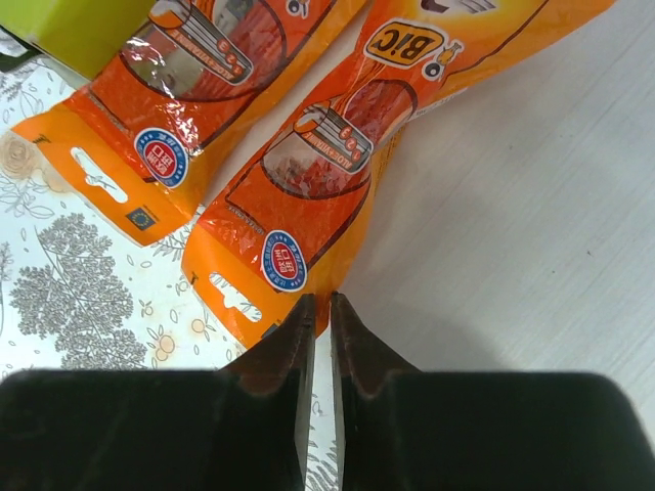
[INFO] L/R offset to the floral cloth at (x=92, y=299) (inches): 6.1 to the left
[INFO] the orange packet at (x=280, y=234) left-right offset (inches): 0.6 to the left
